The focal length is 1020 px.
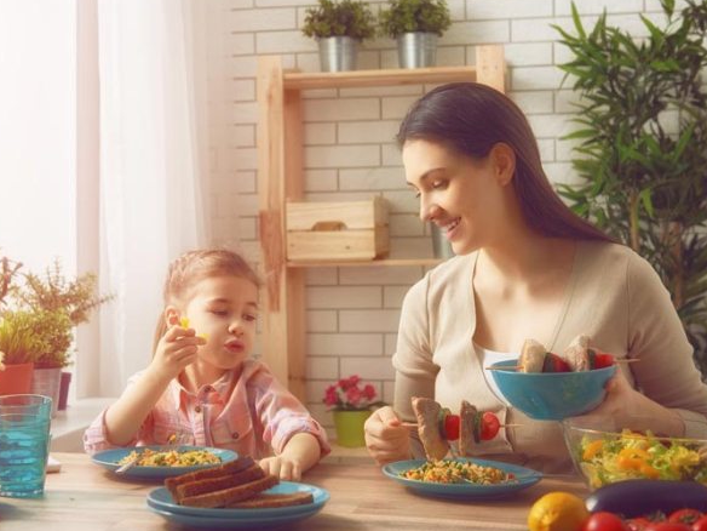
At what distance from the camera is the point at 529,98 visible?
13.9 ft

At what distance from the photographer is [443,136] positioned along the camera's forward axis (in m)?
2.17

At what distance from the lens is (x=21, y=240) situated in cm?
341

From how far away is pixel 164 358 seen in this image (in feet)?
6.59

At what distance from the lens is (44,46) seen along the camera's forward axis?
3483mm

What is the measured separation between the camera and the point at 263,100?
13.3ft

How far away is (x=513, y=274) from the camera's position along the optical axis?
2.30 m

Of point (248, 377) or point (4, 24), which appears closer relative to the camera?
point (248, 377)

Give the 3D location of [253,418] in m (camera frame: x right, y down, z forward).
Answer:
(-0.23, 0.35, 2.31)

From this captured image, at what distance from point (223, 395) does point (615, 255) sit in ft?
3.03

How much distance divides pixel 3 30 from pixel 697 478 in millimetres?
2805

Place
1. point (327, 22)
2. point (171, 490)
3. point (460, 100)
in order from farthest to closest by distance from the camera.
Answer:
point (327, 22), point (460, 100), point (171, 490)

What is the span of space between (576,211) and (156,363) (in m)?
2.30

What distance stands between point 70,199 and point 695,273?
2.32 m

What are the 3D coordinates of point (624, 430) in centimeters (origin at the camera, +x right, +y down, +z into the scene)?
(41, 25, 154)

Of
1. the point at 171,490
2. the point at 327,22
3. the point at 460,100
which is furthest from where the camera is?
the point at 327,22

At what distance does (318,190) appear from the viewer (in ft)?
14.4

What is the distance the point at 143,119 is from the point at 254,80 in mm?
1110

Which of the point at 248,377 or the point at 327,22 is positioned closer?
the point at 248,377

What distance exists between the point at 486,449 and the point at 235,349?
0.59 meters

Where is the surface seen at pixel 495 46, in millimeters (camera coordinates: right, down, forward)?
(551, -846, 3963)

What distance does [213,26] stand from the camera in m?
4.04

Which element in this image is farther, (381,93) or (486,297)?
(381,93)
